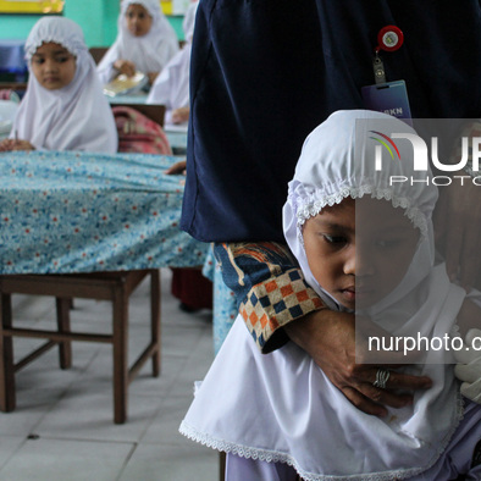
### Looking at this photo, what's the depth of the white hijab at (291, 375)?
a) 4 ft
b) 9 ft
a

### how far the id badge at (388, 99) from the white hijab at (291, 375)
No need to be exact.
1 ft

